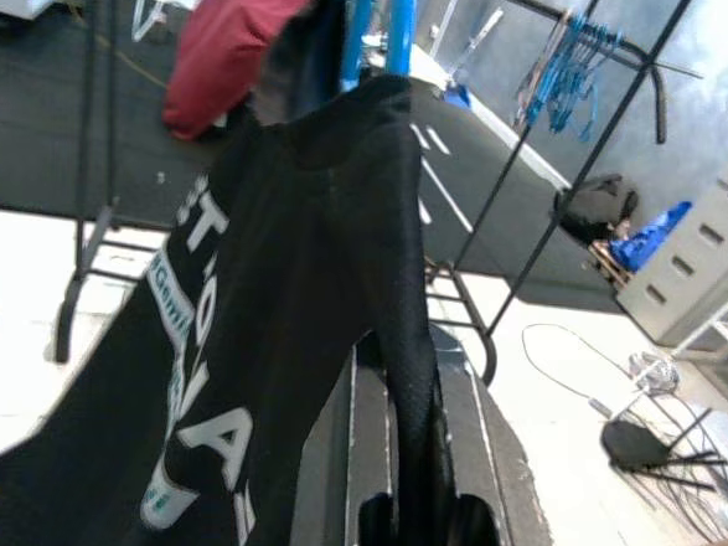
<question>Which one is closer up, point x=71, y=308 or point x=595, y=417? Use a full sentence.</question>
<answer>Comparing how far point x=71, y=308 and point x=595, y=417 are from the camera, the nearer is point x=71, y=308.</answer>
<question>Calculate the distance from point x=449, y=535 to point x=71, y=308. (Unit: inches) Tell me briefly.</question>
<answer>Straight-line distance, point x=449, y=535 to point x=71, y=308: 43.6 inches.</answer>
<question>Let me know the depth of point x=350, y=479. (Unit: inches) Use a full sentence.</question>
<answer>In this image, the depth of point x=350, y=479 is roughly 2.5 inches.</answer>
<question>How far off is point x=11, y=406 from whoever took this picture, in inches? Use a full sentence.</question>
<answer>Point x=11, y=406 is at a depth of 35.9 inches.</answer>
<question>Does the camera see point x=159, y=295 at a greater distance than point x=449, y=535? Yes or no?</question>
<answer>Yes.</answer>
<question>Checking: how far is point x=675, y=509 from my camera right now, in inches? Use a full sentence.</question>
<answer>From the lens, point x=675, y=509 is about 50.9 inches away.</answer>
